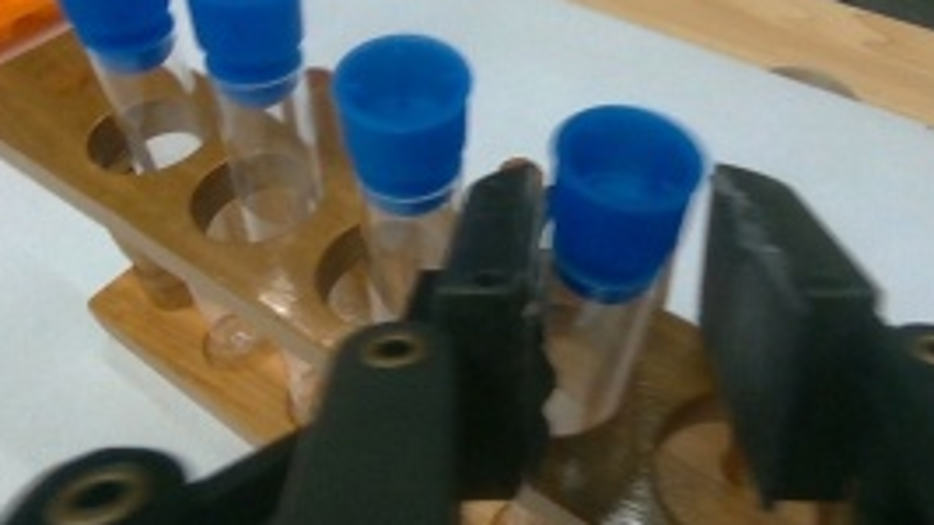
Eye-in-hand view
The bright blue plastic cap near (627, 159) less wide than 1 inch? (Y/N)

Y

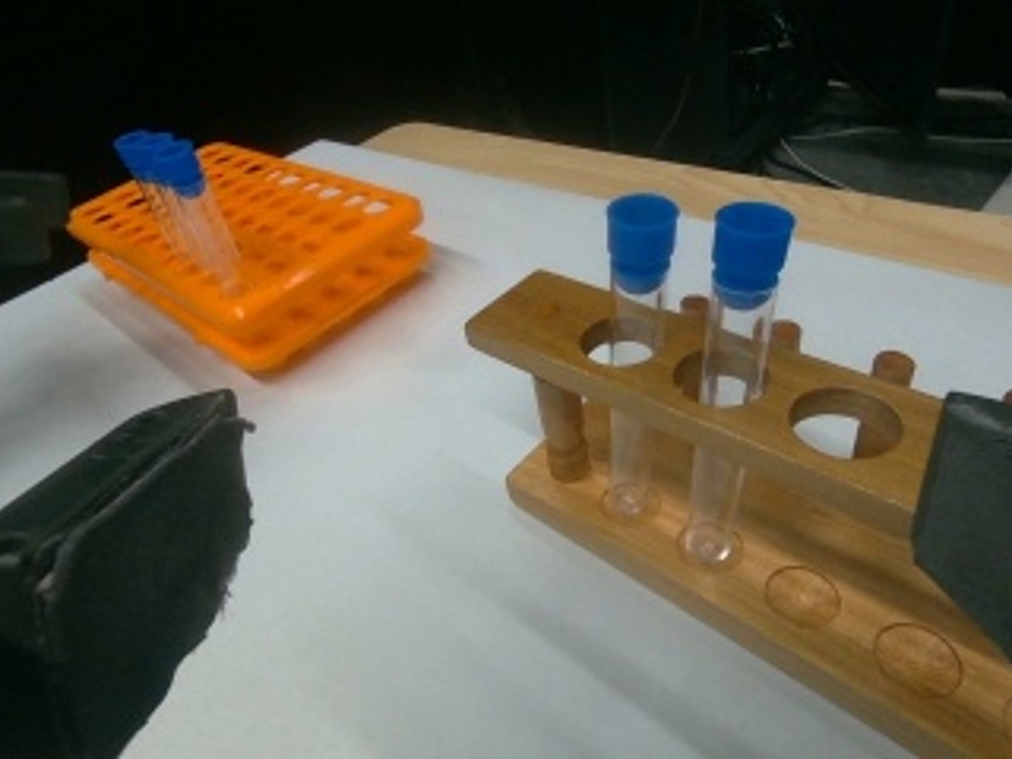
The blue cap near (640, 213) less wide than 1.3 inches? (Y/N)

Y

